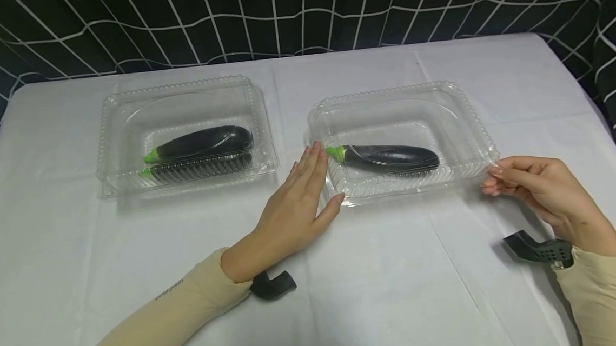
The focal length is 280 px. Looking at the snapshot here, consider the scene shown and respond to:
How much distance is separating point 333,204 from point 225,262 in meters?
0.141

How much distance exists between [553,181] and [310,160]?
28.5cm

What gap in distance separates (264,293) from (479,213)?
0.320m

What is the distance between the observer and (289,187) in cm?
33.5

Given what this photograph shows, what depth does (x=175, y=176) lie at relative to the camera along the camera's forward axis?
1.289 ft

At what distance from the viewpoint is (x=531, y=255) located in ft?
1.121

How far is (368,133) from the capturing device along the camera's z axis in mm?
460

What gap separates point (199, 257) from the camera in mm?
376

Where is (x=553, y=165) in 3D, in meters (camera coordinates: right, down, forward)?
(0.293, -0.009, 0.342)

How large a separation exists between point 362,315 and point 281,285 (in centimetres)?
10.9

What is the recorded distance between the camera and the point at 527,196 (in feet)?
1.233

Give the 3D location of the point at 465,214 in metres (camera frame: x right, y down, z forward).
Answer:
(0.225, 0.065, 0.408)

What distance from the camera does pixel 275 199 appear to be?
34.4cm

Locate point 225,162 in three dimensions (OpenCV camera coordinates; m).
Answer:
(-0.117, -0.017, 0.397)

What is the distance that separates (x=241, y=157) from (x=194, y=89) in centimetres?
12.5

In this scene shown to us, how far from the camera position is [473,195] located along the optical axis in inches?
16.37

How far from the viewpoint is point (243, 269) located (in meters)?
0.305

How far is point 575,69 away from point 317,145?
1.885ft
